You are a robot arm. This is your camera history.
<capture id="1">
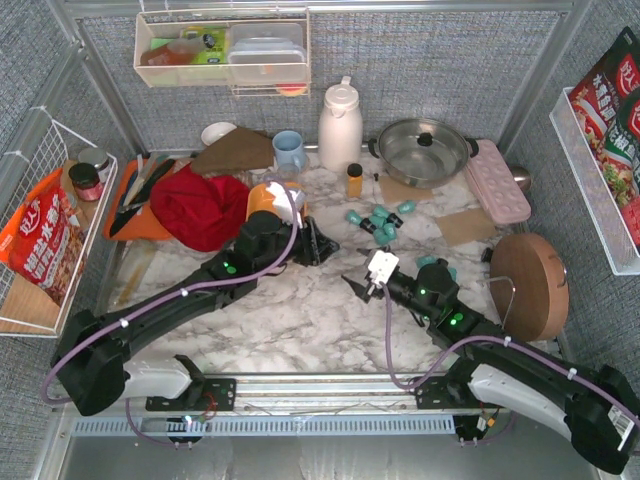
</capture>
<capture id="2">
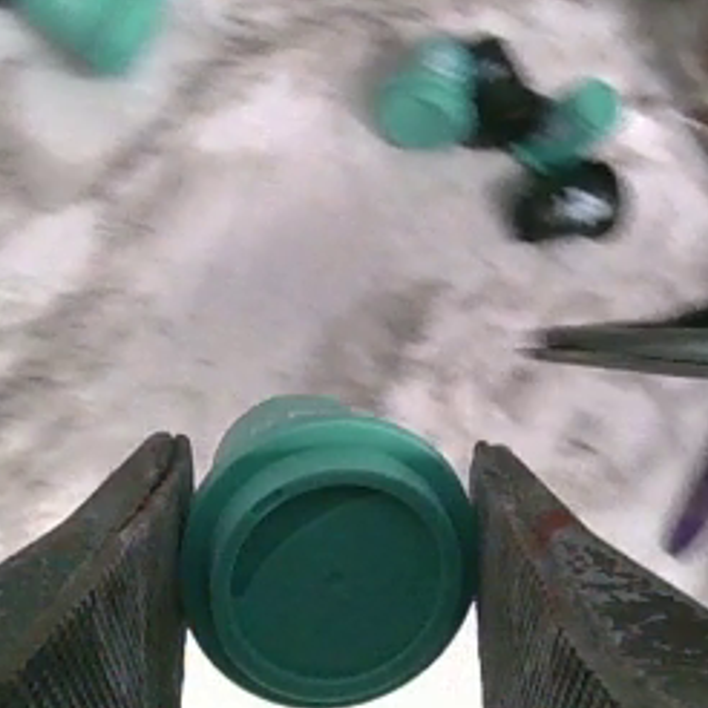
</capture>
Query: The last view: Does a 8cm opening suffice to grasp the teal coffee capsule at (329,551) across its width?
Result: Yes.
